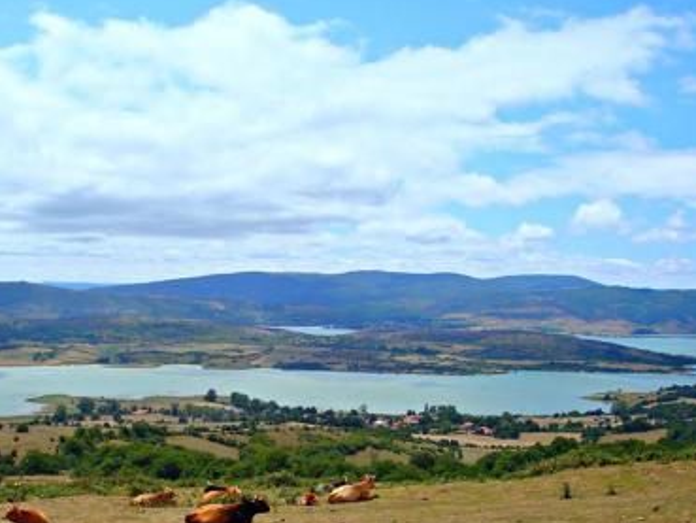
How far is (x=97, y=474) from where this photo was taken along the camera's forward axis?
40354 mm

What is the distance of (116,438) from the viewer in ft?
227

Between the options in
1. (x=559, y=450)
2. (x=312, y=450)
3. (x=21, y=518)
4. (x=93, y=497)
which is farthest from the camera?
(x=312, y=450)

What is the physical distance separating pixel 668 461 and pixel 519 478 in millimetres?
4431

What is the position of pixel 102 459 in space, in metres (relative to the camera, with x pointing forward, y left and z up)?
(50.73, 13.92, -11.26)

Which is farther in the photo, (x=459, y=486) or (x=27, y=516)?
(x=459, y=486)

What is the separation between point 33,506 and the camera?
79.9 ft

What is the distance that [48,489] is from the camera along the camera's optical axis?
96.6 feet

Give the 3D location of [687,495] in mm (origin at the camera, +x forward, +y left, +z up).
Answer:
(21337, -7720, -5346)

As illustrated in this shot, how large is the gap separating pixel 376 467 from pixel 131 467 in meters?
14.7

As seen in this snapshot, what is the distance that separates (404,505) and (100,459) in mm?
31401

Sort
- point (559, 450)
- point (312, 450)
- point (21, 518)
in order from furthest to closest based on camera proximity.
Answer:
point (312, 450) > point (559, 450) > point (21, 518)

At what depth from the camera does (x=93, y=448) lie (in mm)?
59450

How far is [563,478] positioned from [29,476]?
25.1 m

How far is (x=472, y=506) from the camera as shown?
74.2ft

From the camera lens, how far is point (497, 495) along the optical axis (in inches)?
983

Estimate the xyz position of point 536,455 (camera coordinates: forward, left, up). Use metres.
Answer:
(38.34, -7.78, -8.07)

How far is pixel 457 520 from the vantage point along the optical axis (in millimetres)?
19943

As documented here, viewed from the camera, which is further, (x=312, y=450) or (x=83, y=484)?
(x=312, y=450)

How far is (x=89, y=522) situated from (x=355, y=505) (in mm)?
7107

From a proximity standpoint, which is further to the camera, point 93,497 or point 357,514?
point 93,497

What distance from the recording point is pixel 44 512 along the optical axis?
23.2 metres

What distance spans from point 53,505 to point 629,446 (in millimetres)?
20755
